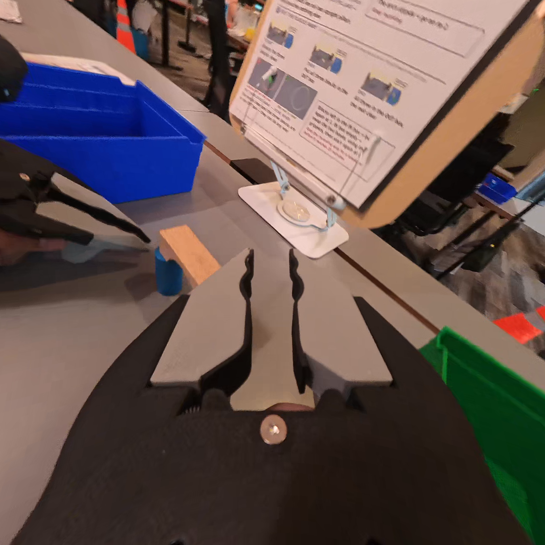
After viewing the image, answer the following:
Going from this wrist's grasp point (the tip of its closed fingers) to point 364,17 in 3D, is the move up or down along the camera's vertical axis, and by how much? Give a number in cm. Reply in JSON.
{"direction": "up", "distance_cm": 28.3}

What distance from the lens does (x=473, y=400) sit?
0.873 ft

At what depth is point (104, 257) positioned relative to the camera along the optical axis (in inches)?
11.07

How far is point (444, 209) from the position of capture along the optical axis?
5.145ft

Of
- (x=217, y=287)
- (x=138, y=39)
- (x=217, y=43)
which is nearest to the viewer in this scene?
(x=217, y=287)

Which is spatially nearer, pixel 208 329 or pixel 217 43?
pixel 208 329

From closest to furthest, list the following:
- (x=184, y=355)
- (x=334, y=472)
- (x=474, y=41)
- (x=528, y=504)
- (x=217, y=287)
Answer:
1. (x=334, y=472)
2. (x=184, y=355)
3. (x=217, y=287)
4. (x=474, y=41)
5. (x=528, y=504)

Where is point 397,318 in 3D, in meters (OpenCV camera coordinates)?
(0.213, 0.078, 0.390)

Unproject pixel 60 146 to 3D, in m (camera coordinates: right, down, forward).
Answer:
(-0.227, -0.134, 0.244)

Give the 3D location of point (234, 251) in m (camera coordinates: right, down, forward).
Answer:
(-0.060, -0.033, 0.364)

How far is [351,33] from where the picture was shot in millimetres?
276

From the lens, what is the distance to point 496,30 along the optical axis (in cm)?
21.4

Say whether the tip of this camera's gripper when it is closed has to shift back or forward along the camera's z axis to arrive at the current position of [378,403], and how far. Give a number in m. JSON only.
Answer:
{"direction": "back", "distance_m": 0.094}

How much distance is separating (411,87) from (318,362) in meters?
0.330

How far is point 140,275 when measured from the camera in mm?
282

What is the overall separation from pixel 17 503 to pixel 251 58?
54.0cm

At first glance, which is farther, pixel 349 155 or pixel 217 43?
pixel 217 43

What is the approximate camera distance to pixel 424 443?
5.1 cm

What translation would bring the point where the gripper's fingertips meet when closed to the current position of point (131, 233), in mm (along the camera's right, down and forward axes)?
(-161, -30, 110)

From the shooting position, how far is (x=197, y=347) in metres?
0.072

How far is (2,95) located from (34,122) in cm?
32.6

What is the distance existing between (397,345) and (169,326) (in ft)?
0.251

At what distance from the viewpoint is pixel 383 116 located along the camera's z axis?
274 millimetres

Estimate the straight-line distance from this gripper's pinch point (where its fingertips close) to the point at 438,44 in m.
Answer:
0.293

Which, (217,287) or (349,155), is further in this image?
(349,155)

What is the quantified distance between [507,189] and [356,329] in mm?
2482

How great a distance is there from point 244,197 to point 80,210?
29.3 cm
